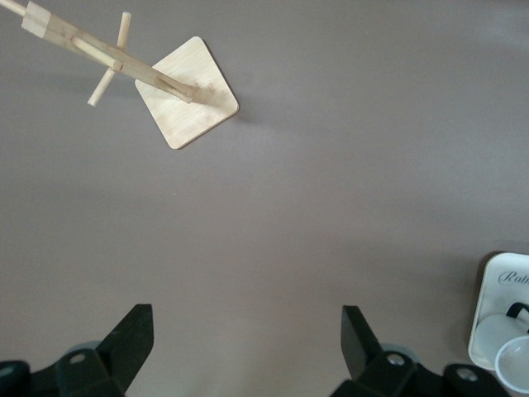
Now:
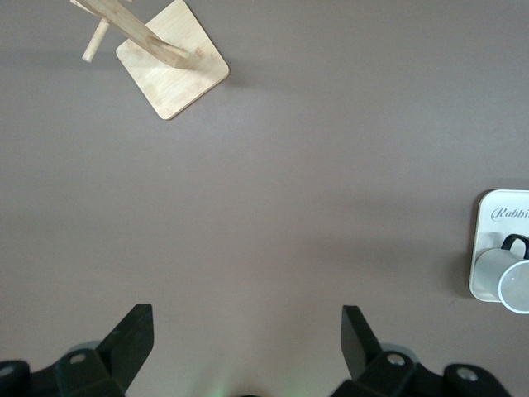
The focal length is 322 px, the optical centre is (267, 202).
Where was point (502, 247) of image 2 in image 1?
[507, 314]
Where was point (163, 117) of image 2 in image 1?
[172, 147]
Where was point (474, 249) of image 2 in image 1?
[476, 311]
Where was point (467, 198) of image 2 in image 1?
[474, 257]
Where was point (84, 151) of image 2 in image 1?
[98, 172]
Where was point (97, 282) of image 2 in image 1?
[98, 295]
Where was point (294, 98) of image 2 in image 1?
[300, 139]
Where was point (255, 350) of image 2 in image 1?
[242, 382]
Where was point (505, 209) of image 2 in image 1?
[514, 274]
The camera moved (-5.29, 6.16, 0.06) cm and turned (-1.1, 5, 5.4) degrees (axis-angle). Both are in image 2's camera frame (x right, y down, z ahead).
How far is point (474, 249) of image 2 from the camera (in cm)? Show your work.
Match in image 1: (476, 311)
Lens distortion: small
Without the rotation = (476, 311) rotated by (1.1, -5, -5.4) degrees = (445, 281)
Disparity in y = 281 - 249 = 32 px
Pixels from centre = 281 - 202 = 79 px
Depth = (focal length * move down - pixels from centre * move ahead) / disparity = (322 * 6.16 - 79 * 0.06) / 32 = (1983.52 - 4.74) / 32 = 1978.78 / 32 = 61.8 cm
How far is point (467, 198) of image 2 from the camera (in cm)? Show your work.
Match in image 1: (474, 257)
Lens distortion: small
Without the rotation = (474, 257) rotated by (1.1, -5, -5.4) degrees = (440, 231)
Disparity in y = 231 - 198 = 33 px
Pixels from centre = 231 - 202 = 29 px
Depth = (focal length * move down - pixels from centre * move ahead) / disparity = (322 * 6.16 - 29 * 0.06) / 33 = (1983.52 - 1.74) / 33 = 1981.78 / 33 = 60.1 cm
